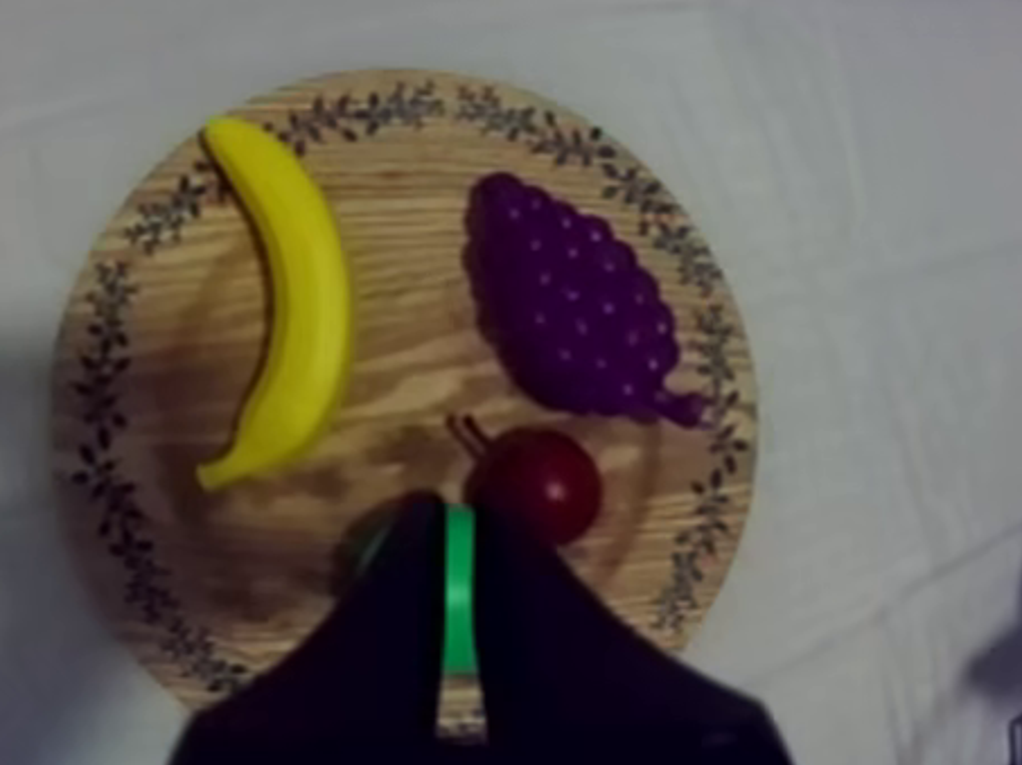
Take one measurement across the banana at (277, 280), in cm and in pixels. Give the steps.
Actual size ≈ 13.8 cm
Opposite edges: (273, 467), (280, 142)
Size in the image = √((280 − 273)² + (467 − 142)²) = 325 px
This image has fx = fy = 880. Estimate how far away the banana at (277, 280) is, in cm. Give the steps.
Depth = focal length × actual size ÷ size in the image = 880 × 13.8 ÷ 325 = 37.4 cm
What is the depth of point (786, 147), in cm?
45.8
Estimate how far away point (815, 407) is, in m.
0.436
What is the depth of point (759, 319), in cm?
43.7
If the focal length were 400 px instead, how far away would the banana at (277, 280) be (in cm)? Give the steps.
Depth = focal length × actual size ÷ size in the image = 400 × 13.8 ÷ 325 = 17.0 cm
